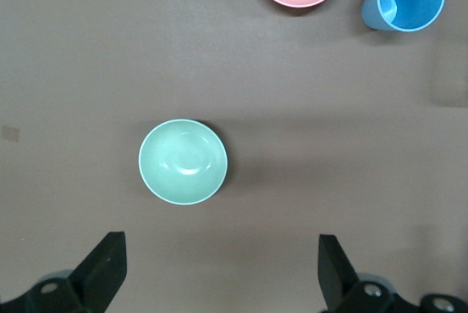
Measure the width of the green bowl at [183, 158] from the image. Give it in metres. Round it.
I'd say 0.14 m.
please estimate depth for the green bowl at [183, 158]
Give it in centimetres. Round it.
Looks like 54 cm.
